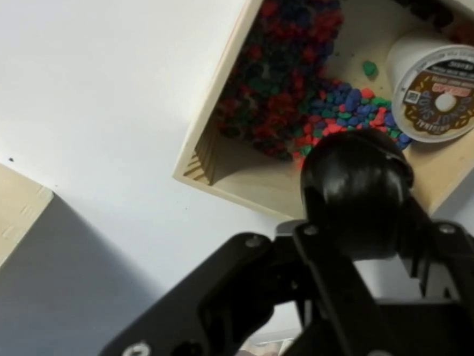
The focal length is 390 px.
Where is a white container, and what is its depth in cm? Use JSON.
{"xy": [443, 75], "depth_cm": 18.1}
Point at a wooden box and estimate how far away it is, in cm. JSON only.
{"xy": [222, 167], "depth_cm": 21.3}
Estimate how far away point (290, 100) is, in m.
0.235
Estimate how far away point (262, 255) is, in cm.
11.4
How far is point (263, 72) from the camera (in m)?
0.225
